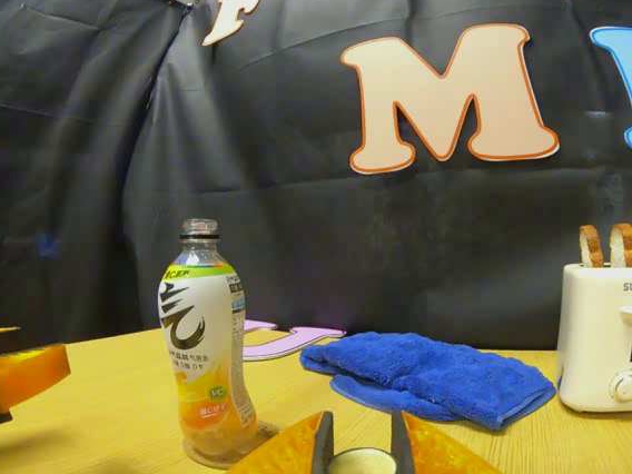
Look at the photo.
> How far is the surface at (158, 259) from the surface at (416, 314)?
75.3 centimeters
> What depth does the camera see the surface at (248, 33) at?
94.0 centimeters
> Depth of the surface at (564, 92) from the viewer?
48.3 centimeters
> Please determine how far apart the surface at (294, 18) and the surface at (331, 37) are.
19.8 centimeters
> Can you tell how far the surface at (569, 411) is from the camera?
28.1 centimeters
